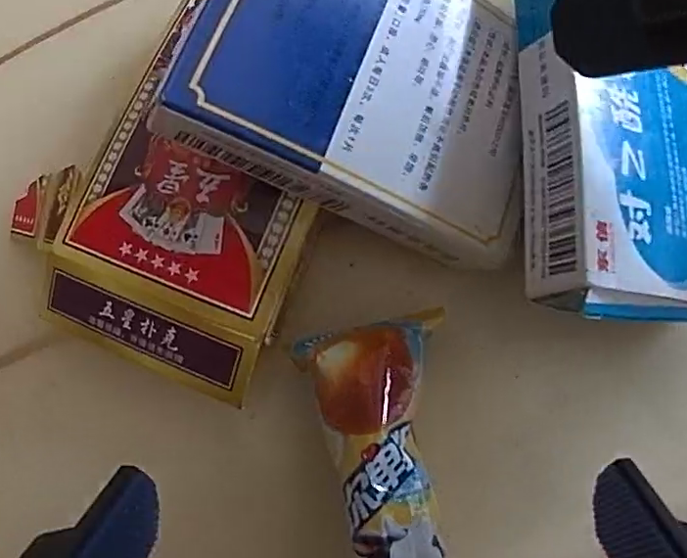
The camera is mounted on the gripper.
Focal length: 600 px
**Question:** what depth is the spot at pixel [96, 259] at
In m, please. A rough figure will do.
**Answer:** 0.14 meters.

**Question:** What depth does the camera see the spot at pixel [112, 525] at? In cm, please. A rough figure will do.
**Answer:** 9 centimeters.

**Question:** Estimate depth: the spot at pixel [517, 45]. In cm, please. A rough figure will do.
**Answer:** 14 centimeters.

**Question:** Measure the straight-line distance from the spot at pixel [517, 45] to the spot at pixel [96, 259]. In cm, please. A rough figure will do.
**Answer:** 12 centimeters.

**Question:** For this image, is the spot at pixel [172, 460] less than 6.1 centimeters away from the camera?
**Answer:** No.

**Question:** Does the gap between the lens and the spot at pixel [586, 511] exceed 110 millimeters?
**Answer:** Yes.

